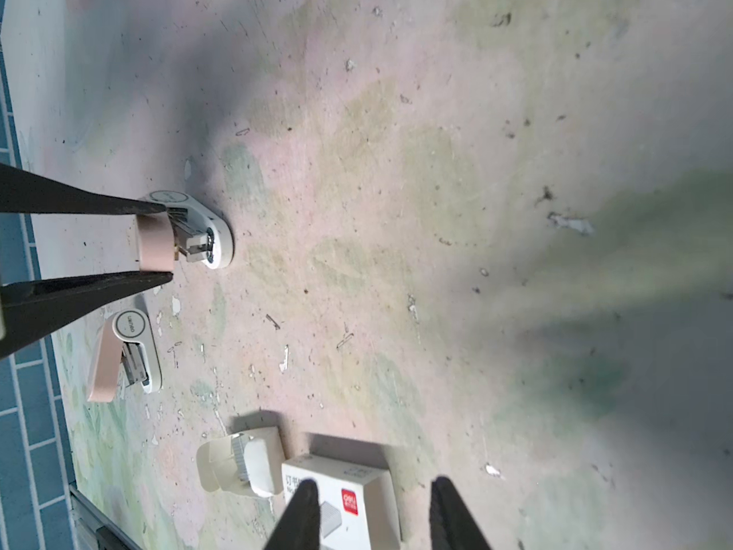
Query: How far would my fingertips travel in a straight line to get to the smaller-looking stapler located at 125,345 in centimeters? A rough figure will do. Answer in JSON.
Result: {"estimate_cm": 29}
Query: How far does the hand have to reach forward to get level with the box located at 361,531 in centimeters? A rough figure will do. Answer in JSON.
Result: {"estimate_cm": 3}
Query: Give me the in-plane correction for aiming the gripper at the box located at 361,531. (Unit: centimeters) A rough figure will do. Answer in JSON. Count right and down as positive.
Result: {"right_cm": 0, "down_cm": 6}
